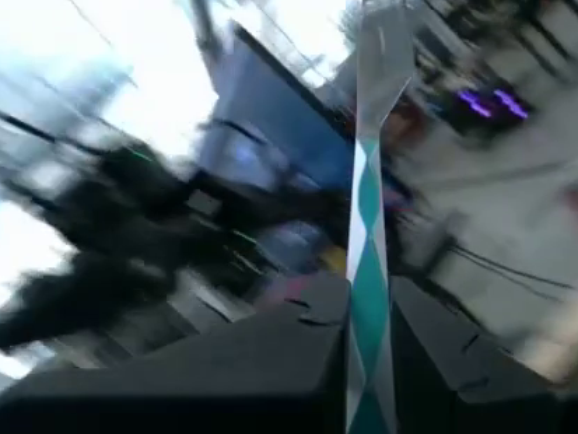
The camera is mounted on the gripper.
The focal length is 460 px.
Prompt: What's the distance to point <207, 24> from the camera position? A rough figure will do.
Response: About 3.3 m.

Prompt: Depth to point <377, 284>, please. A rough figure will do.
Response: About 0.1 m.

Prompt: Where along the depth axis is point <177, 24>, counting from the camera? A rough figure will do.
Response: About 3.2 m.

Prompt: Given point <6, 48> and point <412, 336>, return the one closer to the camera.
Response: Point <412, 336>.

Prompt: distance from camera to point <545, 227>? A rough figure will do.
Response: About 2.9 m.

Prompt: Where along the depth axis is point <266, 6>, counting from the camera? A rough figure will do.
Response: About 3.8 m.

